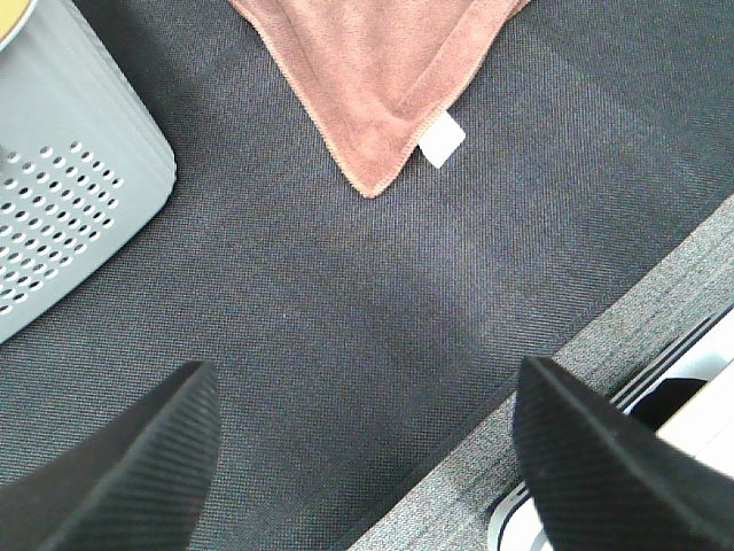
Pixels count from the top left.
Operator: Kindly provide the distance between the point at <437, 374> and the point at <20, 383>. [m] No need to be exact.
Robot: 0.25
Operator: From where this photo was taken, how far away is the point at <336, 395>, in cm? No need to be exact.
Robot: 32
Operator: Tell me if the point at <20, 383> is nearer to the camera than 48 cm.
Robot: yes
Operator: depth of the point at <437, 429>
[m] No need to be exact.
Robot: 0.31
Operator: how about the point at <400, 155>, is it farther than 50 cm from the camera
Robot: no
